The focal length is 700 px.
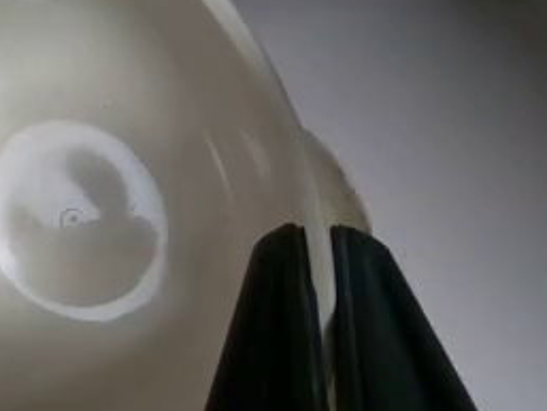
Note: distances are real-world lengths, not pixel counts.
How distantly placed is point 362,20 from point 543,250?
0.344 feet

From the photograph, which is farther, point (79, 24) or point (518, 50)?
point (518, 50)

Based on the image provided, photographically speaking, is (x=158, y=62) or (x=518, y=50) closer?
(x=158, y=62)

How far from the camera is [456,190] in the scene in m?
0.217

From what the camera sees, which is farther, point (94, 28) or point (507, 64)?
point (507, 64)

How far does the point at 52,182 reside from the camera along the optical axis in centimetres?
18.1

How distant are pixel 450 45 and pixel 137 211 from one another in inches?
4.97

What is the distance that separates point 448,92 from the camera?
9.17 inches

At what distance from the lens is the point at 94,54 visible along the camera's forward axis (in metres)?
0.164

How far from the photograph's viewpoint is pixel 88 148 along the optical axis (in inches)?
6.99

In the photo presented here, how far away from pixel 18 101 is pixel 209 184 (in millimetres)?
56

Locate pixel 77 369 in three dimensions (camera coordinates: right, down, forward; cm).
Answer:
(-5.1, 4.2, 17.5)

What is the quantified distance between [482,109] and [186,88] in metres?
0.113

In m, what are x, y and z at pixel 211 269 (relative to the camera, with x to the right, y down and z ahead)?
(-0.015, 0.015, 0.164)

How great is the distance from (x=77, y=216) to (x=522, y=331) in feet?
0.414

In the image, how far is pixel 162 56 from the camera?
15.3 cm

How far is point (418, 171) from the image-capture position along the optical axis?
22.4 cm

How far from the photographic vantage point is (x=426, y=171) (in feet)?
0.731

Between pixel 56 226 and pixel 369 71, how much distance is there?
4.76 inches

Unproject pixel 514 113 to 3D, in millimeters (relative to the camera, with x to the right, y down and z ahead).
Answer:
(76, -29, 223)

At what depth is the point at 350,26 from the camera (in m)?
0.253
